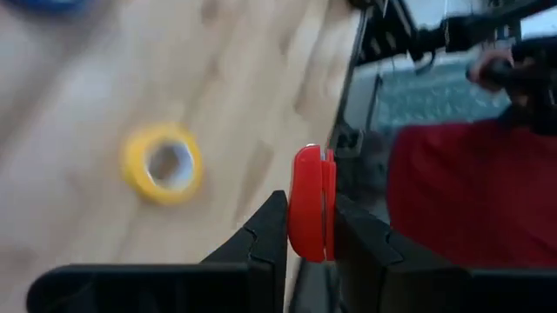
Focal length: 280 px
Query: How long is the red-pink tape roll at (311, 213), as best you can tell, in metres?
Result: 0.039 m end to end.
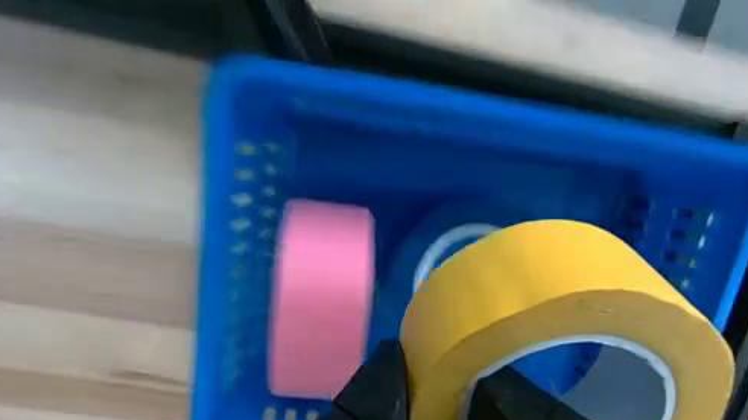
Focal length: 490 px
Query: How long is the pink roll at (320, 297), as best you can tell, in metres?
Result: 0.055 m end to end.
